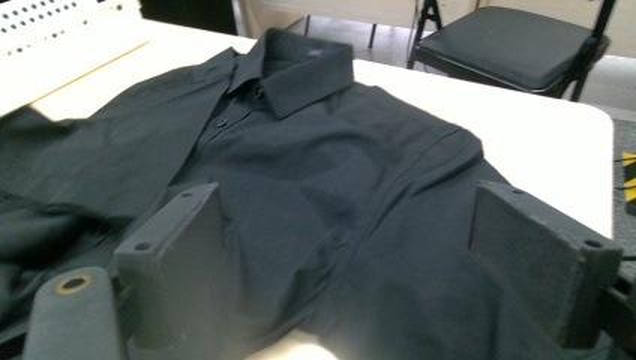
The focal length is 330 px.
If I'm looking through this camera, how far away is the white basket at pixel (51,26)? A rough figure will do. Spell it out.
Four hundred eight millimetres

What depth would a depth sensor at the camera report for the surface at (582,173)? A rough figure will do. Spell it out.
Two hundred fifty-eight millimetres

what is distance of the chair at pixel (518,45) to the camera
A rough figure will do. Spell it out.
Eight hundred eighty-two millimetres

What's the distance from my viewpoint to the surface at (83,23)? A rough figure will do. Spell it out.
Four hundred thirty-seven millimetres

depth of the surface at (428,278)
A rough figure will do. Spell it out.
One hundred eighty-six millimetres

